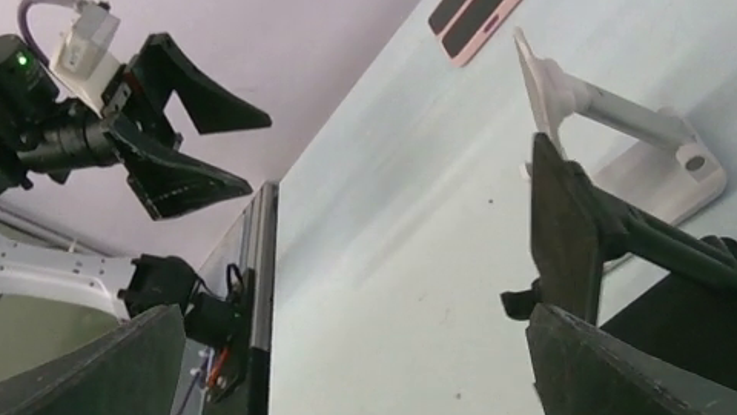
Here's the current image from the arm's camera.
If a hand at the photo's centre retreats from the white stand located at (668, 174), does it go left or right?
left

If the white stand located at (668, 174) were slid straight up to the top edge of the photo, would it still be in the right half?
yes

